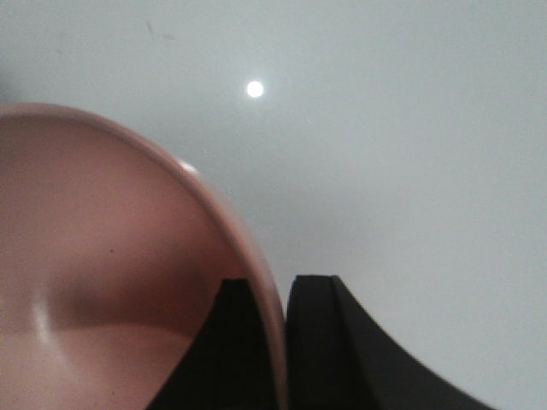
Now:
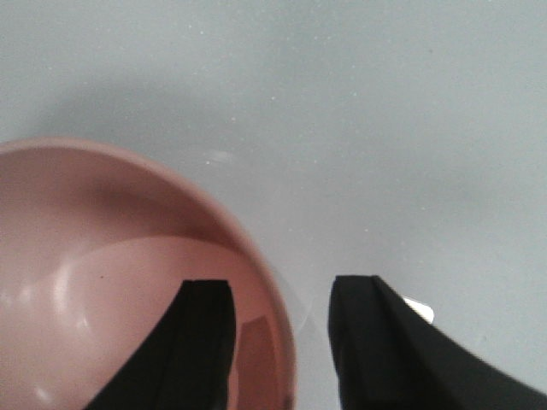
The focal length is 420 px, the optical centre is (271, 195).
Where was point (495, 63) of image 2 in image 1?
[404, 221]
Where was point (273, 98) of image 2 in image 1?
[288, 228]
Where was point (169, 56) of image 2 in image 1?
[232, 201]
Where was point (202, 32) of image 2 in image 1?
[251, 191]
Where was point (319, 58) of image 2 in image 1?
[314, 210]
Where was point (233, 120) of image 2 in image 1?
[264, 238]
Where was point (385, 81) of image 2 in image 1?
[349, 225]
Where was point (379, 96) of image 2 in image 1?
[345, 232]
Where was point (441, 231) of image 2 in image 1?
[380, 311]
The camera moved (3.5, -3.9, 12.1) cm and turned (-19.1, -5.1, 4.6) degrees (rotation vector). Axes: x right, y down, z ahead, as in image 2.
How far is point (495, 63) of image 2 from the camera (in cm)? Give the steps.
Same point in image 1: (404, 221)
Lens distortion: small
Without the rotation = (404, 221) rotated by (19.1, 5.1, -4.6) degrees = (449, 63)
Parallax in x = 449 - 495 = -46 px
Pixels from centre = 449 - 271 = 178 px
Depth = (focal length * move right - pixels from centre * move ahead) / parallax = (420 * 3.5 - 178 * 12.1) / (-46) = (1470 - 2153.8) / (-46) = -683.8 / (-46) = 14.9 cm
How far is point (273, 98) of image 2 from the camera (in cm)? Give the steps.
Same point in image 1: (288, 228)
Lens distortion: small
Without the rotation = (288, 228) rotated by (19.1, 5.1, -4.6) degrees = (324, 82)
Parallax in x = 324 - 273 = 51 px
Pixels from centre = 324 - 271 = 53 px
Depth = (focal length * move right - pixels from centre * move ahead) / parallax = (420 * 3.5 - 53 * 12.1) / 51 = (1470 - 641.3) / 51 = 828.7 / 51 = 16.2 cm
